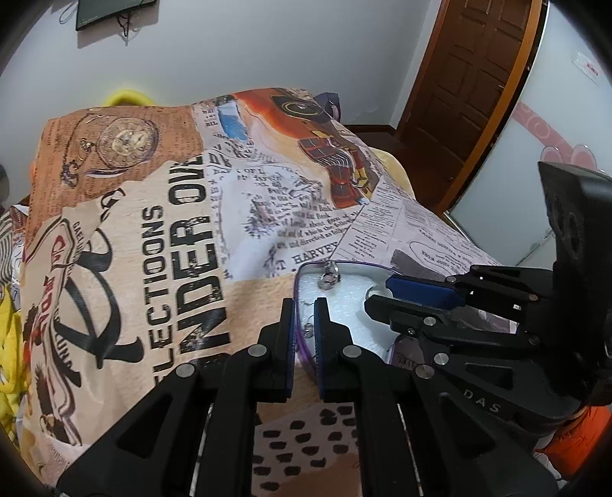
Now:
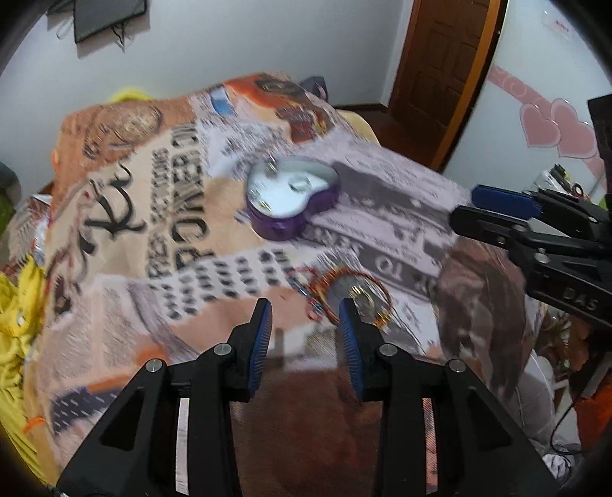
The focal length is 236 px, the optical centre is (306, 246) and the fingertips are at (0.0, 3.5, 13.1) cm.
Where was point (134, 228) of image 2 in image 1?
[125, 350]
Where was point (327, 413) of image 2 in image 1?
out of view
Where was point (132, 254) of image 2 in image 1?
[131, 395]
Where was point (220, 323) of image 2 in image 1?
out of view
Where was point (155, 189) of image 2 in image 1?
[149, 282]
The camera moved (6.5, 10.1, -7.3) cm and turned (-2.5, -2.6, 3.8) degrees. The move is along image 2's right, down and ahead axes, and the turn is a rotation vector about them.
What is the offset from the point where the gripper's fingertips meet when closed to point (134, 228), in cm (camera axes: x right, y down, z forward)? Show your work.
Match in image 1: (125, 350)
Lens distortion: too large to triangulate
Depth by eye: about 20.6 cm
Right of the camera: about -18.8 cm
Down from the camera: about -2.0 cm
Offset = (right, down, depth) - fingertips = (-18.8, -2.0, 20.6) - (0.0, 3.5, 13.1) = (-18.8, -5.5, 7.5) cm
Would the fingertips close on that exact spot? no
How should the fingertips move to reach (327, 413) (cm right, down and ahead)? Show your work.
Match in image 1: out of view, so can't triangulate
Depth by eye: about 12.2 cm
Right of the camera: about 1.3 cm
Down from the camera: about 10.6 cm
Offset = (right, down, depth) - fingertips = (1.3, 10.6, 12.2) - (0.0, 3.5, 13.1) = (1.3, 7.1, -0.9) cm
Would the fingertips close on that exact spot? no
